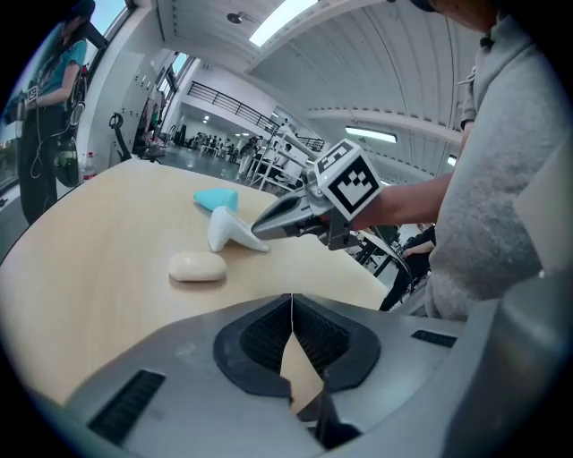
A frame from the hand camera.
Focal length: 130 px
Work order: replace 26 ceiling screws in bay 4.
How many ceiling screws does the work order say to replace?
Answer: The work order says to replace 26 ceiling screws.
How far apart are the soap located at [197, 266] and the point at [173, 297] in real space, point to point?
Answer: I'd say 2.3in.
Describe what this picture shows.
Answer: A fisheye view over a light wooden table with a few small objects on it, a gripper in the foreground, and people standing around in a large indoor space.
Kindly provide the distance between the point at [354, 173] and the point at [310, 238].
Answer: approx 18.1in
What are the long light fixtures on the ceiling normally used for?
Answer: They are used to light up the room.
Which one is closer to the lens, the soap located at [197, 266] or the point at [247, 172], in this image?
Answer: The soap located at [197, 266] sits closer.
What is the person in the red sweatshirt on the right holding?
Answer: The sweatshirt is grey, not red, and the person is holding a gripper device with a black-and-white marker cube on it.
